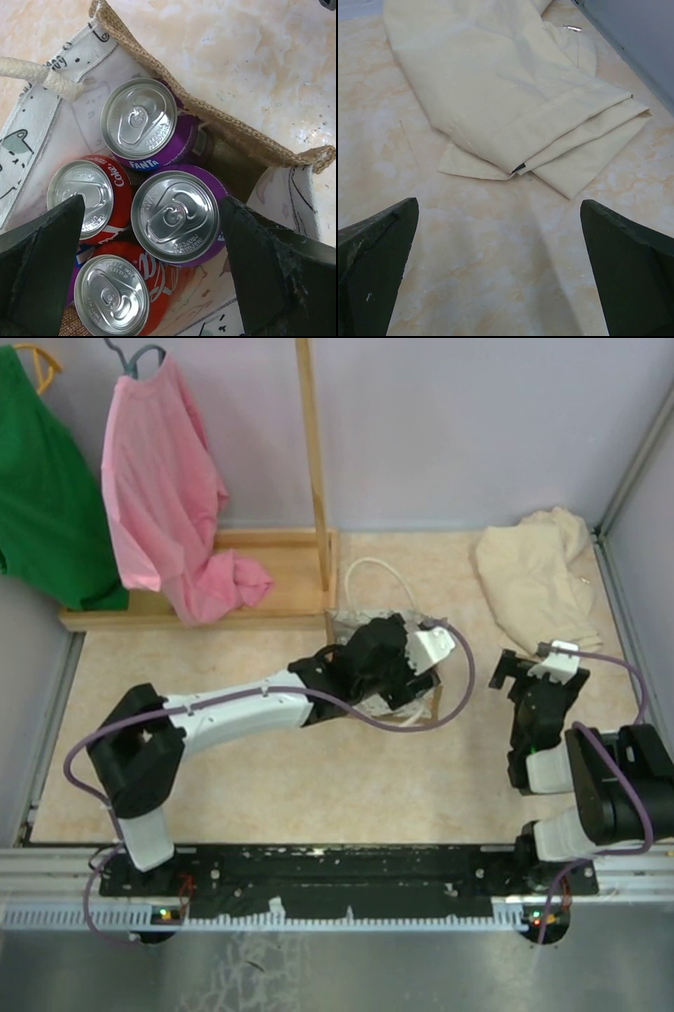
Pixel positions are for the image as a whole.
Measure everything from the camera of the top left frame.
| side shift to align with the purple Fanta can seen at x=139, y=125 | Left 9 mm |
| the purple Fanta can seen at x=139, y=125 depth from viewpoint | 173 mm |
